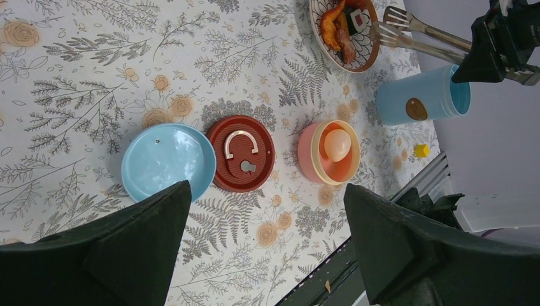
[INFO] gripper approach offset of the red-brown lid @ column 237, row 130: 0.21 metres
[INFO] end effector lateral offset to the red-brown lid: 0.05 metres to the left
